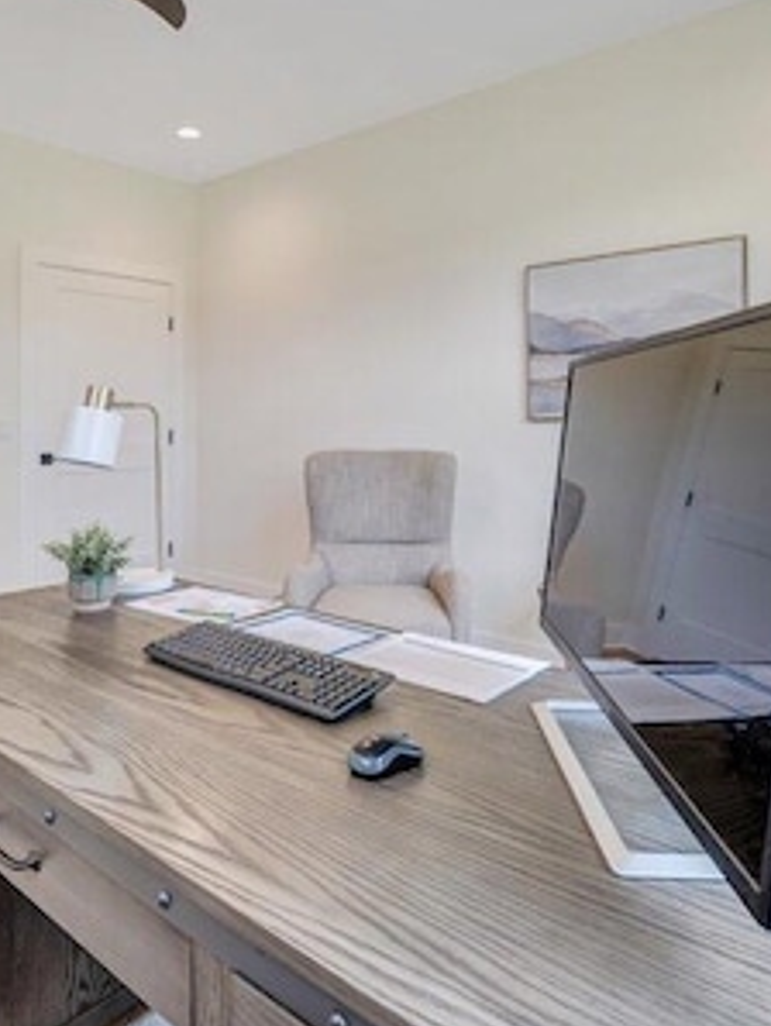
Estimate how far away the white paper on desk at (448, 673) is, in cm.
128.4
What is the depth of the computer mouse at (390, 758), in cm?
89.7
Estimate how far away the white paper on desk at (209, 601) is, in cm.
169.1
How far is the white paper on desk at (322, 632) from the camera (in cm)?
147.8
